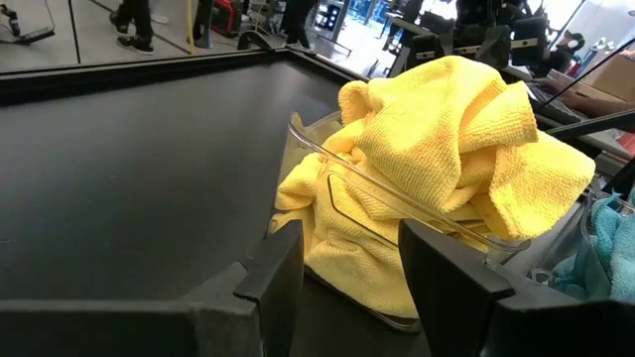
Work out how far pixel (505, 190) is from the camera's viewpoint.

around 18.8 cm

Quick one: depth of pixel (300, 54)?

around 75.4 cm

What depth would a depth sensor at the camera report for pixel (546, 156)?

around 20.0 cm

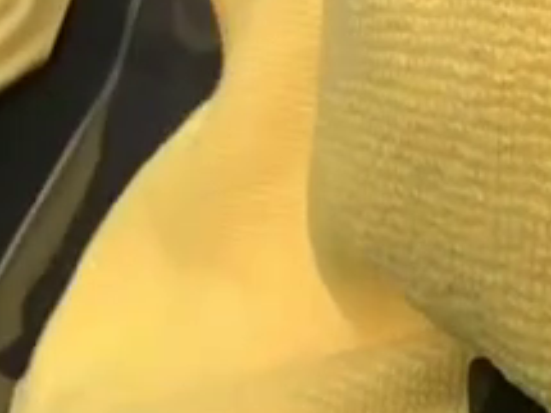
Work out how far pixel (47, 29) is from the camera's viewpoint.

around 46.1 cm

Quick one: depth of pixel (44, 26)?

around 46.0 cm

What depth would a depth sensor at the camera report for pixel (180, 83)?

around 39.0 cm

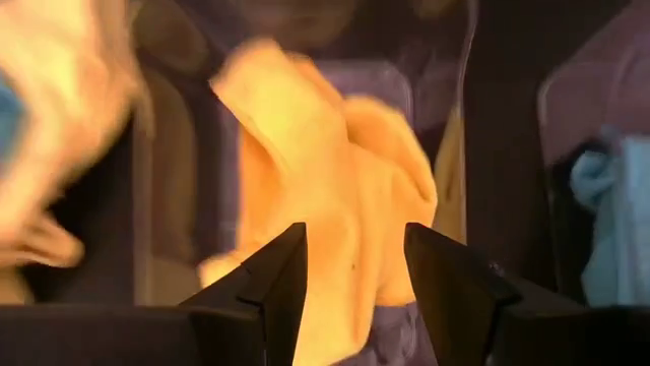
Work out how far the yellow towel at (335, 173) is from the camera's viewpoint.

around 18.1 cm

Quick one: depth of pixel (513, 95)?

around 24.5 cm

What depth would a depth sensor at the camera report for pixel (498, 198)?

around 24.5 cm

